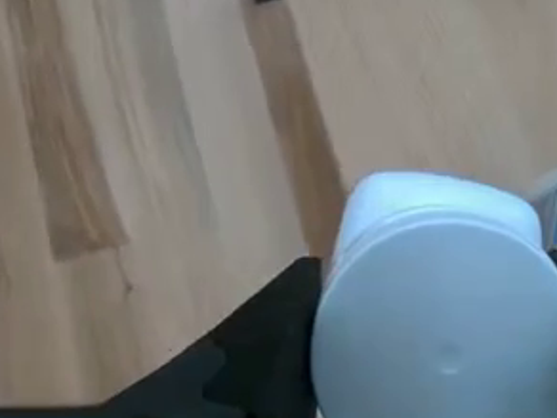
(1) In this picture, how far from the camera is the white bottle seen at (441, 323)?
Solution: Around 8.3 centimetres
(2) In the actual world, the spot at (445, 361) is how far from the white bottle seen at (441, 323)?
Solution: Around 0.5 centimetres
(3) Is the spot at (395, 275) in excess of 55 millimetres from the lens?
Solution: Yes
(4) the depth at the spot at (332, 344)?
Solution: Around 8.6 centimetres
